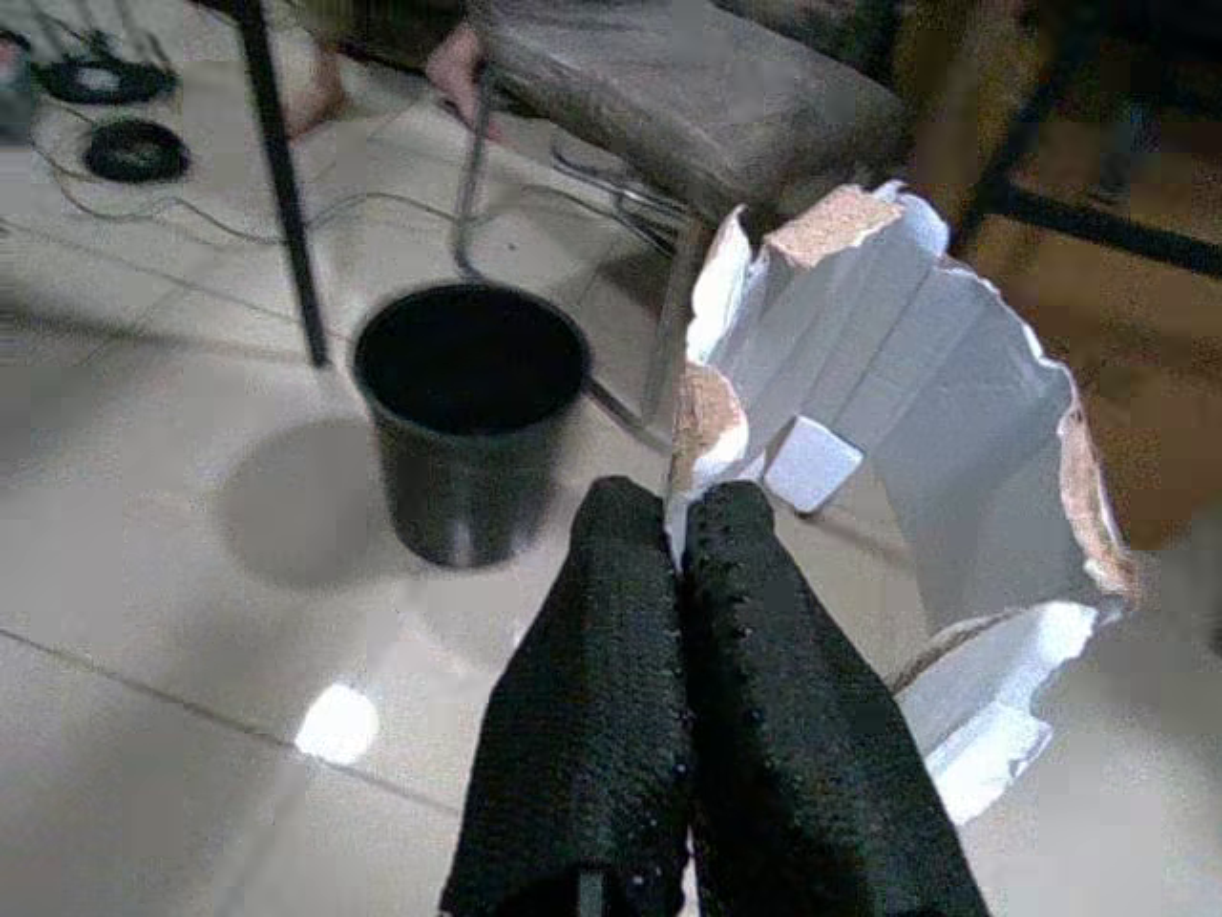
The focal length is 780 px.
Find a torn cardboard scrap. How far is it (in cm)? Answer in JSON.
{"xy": [846, 344], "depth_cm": 14.8}
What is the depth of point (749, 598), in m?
0.069
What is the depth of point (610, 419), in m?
1.074
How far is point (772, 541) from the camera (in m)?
0.079
